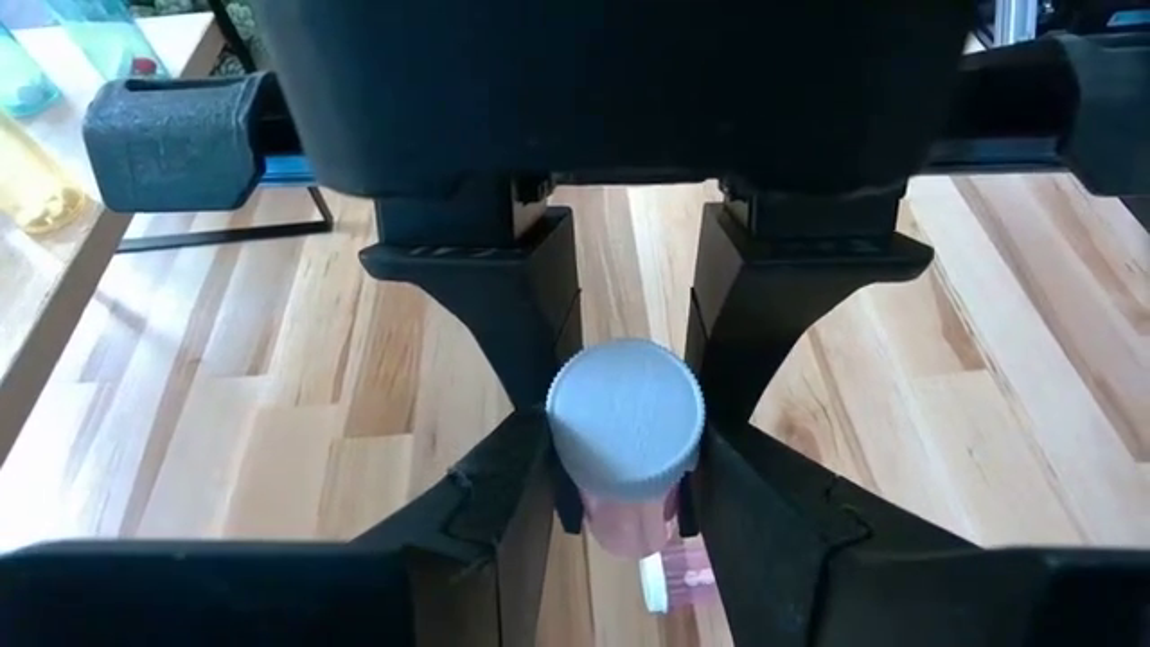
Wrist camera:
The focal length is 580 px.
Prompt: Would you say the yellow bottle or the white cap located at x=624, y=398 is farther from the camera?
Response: the yellow bottle

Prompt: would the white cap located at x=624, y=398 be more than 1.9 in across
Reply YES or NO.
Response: NO

